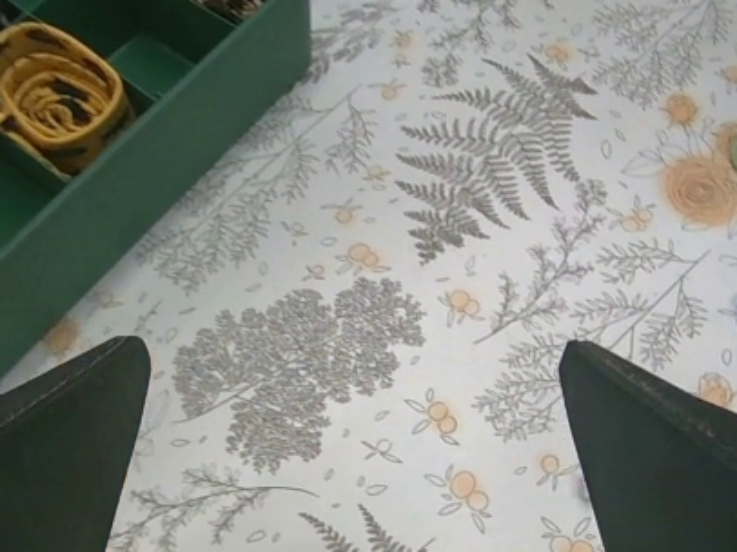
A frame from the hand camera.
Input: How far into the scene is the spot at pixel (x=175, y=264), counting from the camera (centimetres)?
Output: ~38.9 centimetres
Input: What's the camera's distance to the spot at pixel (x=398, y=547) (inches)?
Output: ~12.9 inches
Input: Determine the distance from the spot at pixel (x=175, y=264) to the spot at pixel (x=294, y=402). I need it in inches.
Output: ~4.1 inches
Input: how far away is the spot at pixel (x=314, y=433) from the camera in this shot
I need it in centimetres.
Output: ~35.0 centimetres
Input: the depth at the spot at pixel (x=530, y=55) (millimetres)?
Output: ~441 millimetres
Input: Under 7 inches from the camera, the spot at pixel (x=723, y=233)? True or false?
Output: false
